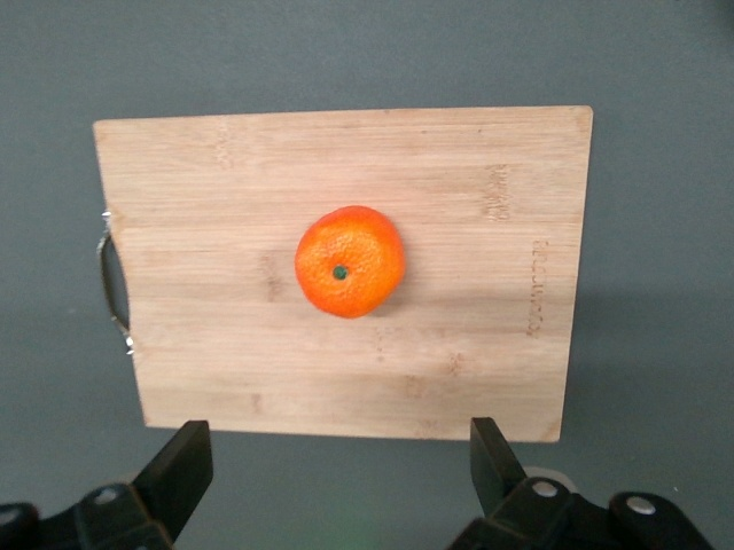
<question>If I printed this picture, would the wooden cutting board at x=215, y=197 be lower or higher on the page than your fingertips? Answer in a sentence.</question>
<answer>In the picture, the wooden cutting board at x=215, y=197 appears higher than the fingertips.</answer>
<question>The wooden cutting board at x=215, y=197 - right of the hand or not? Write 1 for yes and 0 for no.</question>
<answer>0</answer>
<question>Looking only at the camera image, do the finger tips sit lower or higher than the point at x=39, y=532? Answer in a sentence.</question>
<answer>In the camera image, the finger tips appear higher than the point at x=39, y=532.</answer>
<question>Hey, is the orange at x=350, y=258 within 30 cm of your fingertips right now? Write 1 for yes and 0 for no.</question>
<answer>1</answer>
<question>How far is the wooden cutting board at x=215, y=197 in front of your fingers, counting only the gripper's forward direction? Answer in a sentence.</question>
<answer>Moving straight along its axis, the tool tip reaches the level of the wooden cutting board at x=215, y=197 after 15.4 cm.</answer>
